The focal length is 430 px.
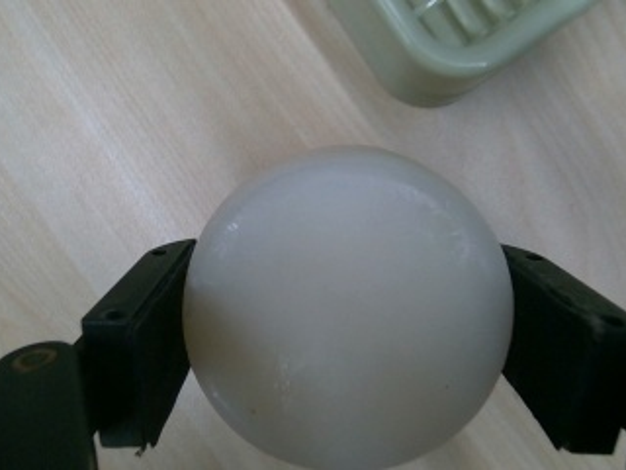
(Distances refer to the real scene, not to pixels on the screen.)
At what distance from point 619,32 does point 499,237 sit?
0.08 meters

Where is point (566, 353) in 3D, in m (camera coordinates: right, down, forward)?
(0.041, 0.019, 0.071)

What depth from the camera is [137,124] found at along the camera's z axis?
14.3 cm

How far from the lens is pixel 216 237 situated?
76 millimetres

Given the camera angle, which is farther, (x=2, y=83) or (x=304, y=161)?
(x=2, y=83)

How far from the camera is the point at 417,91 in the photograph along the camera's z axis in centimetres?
13.8

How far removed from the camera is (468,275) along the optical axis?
0.243ft

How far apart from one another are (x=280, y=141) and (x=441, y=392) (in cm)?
9.7

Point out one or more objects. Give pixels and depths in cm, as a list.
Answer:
- smooth white ball (347, 302): 7.4 cm
- tray (439, 59): 11.2 cm

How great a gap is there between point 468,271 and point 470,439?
11.4 cm

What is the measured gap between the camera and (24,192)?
0.478 ft

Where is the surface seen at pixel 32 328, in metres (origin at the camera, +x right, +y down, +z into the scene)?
(-0.103, 0.034, 0.152)

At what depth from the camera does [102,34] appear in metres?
0.14

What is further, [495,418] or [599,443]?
[495,418]

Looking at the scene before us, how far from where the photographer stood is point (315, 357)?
76 millimetres

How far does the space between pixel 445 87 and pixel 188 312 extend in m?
0.10

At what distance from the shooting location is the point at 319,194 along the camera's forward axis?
7.3cm
